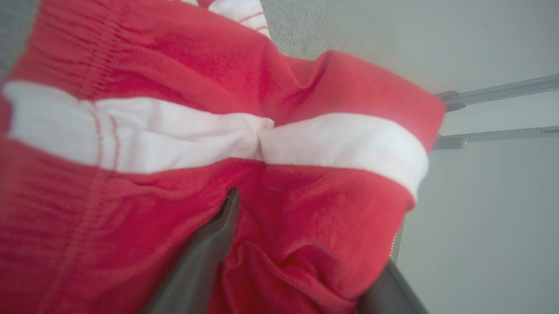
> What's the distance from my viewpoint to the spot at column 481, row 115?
59.3 centimeters
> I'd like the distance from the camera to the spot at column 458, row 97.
63.2 centimeters
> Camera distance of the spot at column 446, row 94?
67.6 centimeters
